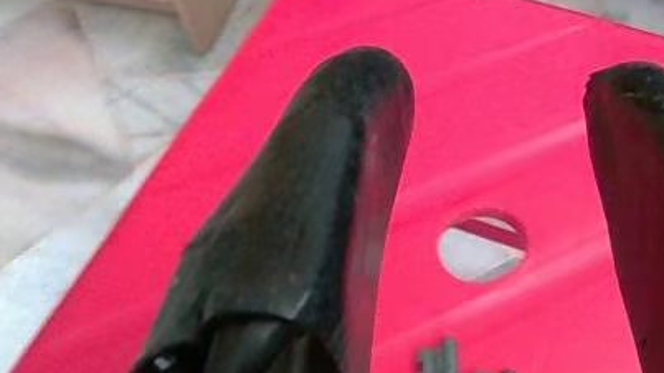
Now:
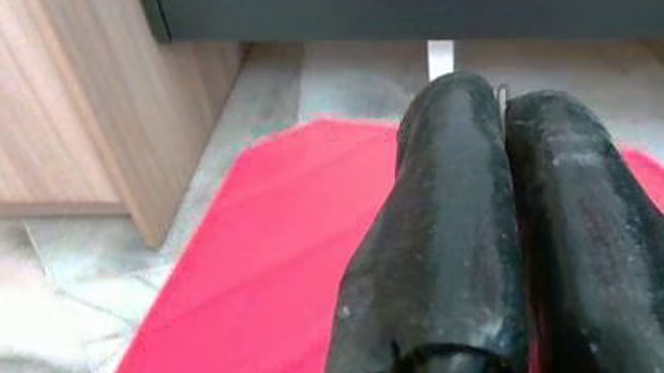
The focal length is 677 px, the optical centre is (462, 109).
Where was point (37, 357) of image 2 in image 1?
[82, 141]
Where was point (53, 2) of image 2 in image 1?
out of view
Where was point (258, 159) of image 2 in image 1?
[296, 1]
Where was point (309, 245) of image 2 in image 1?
hidden
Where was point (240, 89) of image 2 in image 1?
out of view
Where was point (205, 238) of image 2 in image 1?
[223, 90]
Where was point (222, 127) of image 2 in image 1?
out of view
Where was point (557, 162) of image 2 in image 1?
on the gripper
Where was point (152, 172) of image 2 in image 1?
out of view
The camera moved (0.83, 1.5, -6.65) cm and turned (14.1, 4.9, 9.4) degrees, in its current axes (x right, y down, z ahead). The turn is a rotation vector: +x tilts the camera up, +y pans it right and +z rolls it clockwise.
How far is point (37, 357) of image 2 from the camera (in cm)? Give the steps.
Same point in image 1: (82, 141)
Lens distortion: small
With the camera's turn undone = (82, 141) rotated by (-14.1, -4.9, -9.4) degrees = (3, 395)
Disparity in y = 395 - 357 = 38 px
Pixels from centre = 395 - 109 = 286 px
Depth = (focal length * move down - pixels from centre * move ahead) / disparity = (677 * 1.5 - 286 * (-6.65)) / 38 = (1015.5 - (-1901.9)) / 38 = 2917.4 / 38 = 76.8 cm
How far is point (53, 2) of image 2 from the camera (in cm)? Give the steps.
Same point in image 1: out of view, so can't triangulate
Estimated depth: about 66.5 cm
